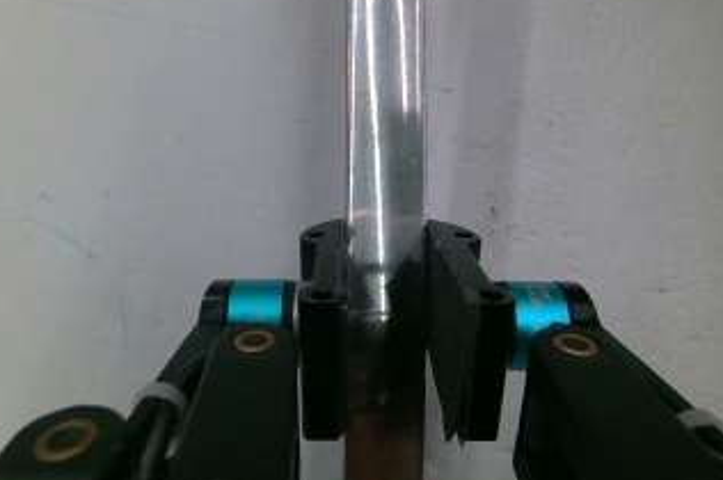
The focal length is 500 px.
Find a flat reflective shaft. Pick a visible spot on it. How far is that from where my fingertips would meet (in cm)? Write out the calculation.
Where the fingertips would meet: pixel (381, 273), depth ≈ 11.4 cm
Flat reflective shaft: pixel (380, 138), depth ≈ 9.5 cm
Forward = object depth - fingertip depth = 9.5 - 11.4 = -1.9 cm
Right of the fingertips ≈ -0.2 cm
Down from the fingertips ≈ -2.7 cm
Distance = √(forward² + right² + down²) = √((-1.9)² + (-0.2)² + (-2.7)²) = 3.3 cm
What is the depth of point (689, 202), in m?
0.14
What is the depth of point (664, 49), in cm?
14.9
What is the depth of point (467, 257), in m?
0.08
